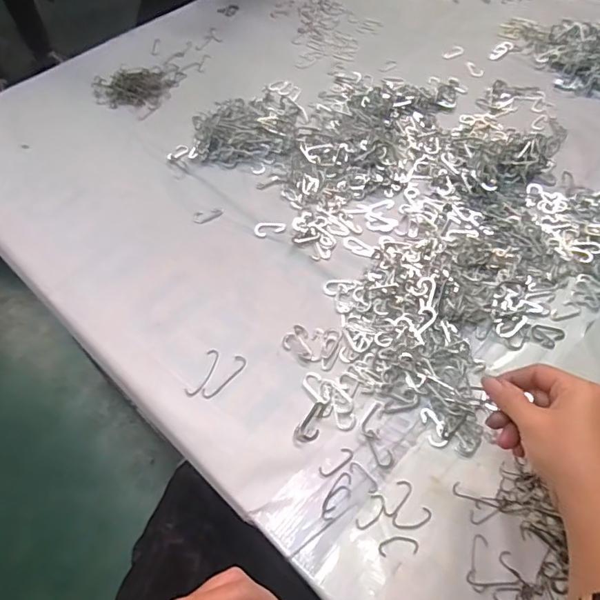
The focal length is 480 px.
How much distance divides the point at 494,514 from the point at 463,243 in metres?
0.29

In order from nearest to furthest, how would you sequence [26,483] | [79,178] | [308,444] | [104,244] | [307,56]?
[308,444]
[104,244]
[79,178]
[307,56]
[26,483]

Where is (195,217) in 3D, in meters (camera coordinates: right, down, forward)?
(-0.129, -0.102, 0.591)

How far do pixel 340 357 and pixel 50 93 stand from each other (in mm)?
621

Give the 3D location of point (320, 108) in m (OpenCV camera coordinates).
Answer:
(0.030, -0.284, 0.713)

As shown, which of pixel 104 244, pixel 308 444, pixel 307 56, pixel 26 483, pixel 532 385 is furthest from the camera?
pixel 26 483

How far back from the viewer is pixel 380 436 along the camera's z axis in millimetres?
435

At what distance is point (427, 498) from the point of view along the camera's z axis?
16.07 inches

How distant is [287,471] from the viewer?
422 millimetres

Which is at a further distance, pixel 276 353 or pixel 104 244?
pixel 104 244

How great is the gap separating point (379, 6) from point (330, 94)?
0.31 m

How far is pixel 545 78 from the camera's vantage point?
757mm

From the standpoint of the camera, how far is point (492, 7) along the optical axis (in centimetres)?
89.1

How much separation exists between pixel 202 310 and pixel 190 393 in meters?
0.10

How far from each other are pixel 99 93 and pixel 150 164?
7.84 inches

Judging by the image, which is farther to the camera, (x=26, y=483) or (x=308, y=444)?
(x=26, y=483)

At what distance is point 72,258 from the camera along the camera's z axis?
21.44 inches

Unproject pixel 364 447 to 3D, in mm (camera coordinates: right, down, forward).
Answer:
(58, 132, 431)

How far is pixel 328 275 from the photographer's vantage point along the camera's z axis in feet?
1.77

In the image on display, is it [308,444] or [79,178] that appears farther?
[79,178]

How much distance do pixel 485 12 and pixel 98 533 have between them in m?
1.40

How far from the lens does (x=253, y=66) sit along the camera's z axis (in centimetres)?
78.0

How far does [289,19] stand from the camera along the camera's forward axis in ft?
2.85
